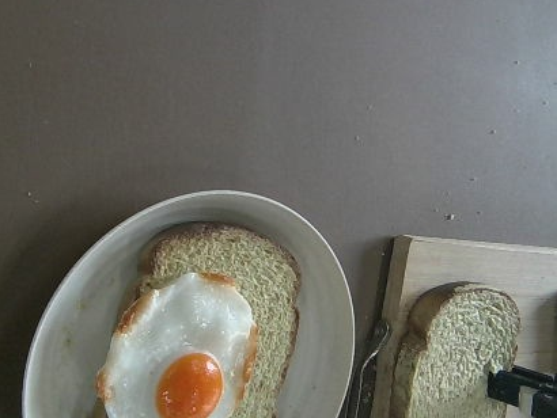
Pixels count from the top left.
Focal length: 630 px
Which lies at a shorter distance from the camera: the surface at x=260, y=266 or the surface at x=439, y=348? surface at x=260, y=266
Report the depth value at the surface at x=534, y=325. [centimetres] Roughly is fine. 52
dist the surface at x=260, y=266 to the surface at x=386, y=273? [centimetres] Roughly is fine. 12
camera to the surface at x=300, y=120 distance pls
[centimetres] Roughly is fine. 39
What's the depth to the surface at x=285, y=88? [centimetres] Roughly is fine. 38
How far away from the viewer does the surface at x=182, y=253 sit? [centimetres] Roughly is fine. 33
